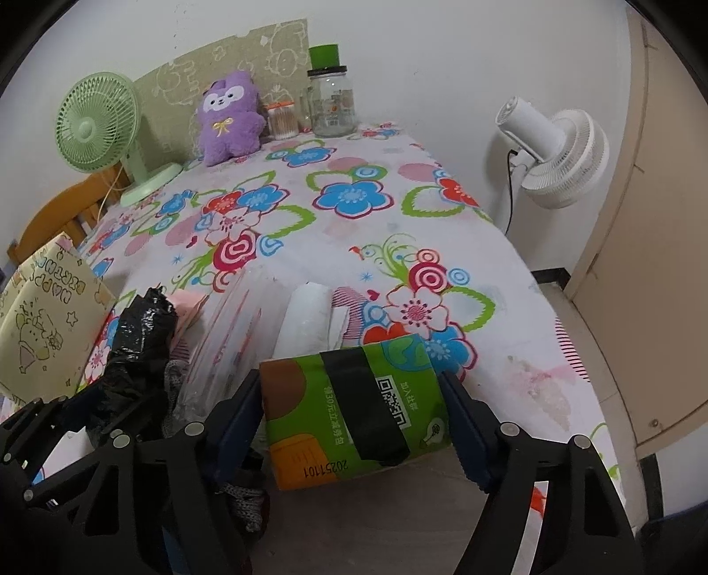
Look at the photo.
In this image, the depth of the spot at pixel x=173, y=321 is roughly 5 in.
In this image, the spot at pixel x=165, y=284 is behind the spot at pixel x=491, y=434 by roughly 5 in.
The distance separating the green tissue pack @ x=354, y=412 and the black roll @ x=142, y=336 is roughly 5 in.
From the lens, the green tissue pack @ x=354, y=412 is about 4 in away.
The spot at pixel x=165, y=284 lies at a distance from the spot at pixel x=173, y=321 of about 4 in.
